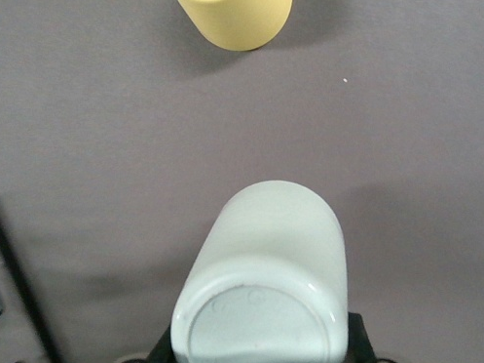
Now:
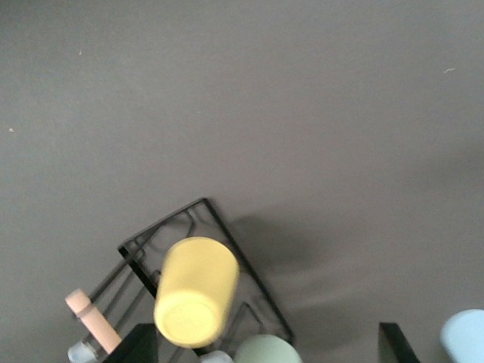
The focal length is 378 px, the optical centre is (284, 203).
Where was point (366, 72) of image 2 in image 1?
[233, 60]
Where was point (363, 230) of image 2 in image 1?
hidden
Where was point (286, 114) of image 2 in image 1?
[116, 97]
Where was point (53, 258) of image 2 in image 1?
out of view
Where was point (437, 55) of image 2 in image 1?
[332, 56]
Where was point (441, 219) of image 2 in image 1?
hidden
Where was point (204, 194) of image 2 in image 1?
out of view
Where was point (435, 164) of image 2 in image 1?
hidden
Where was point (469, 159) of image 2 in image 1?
[363, 212]
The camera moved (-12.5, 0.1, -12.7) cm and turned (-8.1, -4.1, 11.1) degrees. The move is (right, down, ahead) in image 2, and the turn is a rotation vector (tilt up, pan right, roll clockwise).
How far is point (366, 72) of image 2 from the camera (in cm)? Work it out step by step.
In image 1: (233, 60)
Lens distortion: small
Corrected for the turn = (233, 60) rotated by (8.1, 4.1, -11.1) degrees = (225, 8)
Parallax in x = 225 - 366 = -141 px
Pixels from centre = 225 - 284 = -59 px
Depth = (focal length * move right - pixels from centre * move ahead) / parallax = (378 * (-12.5) - (-59) * (-12.7)) / (-141) = (-4725 - 749.3) / (-141) = -5474.3 / (-141) = 38.8 cm
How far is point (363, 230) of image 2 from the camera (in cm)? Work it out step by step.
In image 1: hidden, so can't triangulate
Estimated depth ≈ 44.7 cm
